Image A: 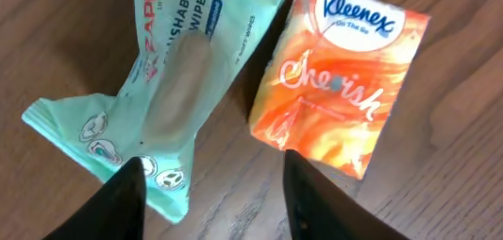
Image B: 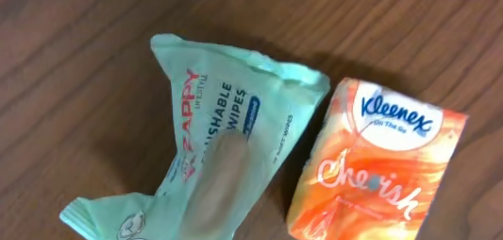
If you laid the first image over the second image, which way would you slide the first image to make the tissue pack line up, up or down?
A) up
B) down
B
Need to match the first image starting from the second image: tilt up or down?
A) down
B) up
A
